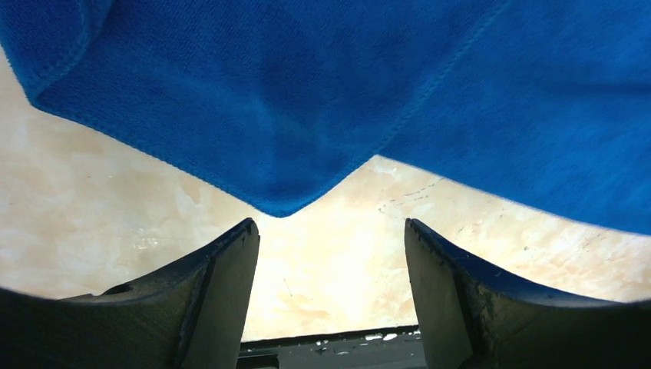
* **pixel (635, 236) depth:** 11.2 inches
* **pixel (449, 67) depth:** 6.8 inches
* **pixel (224, 116) depth:** 6.4 inches
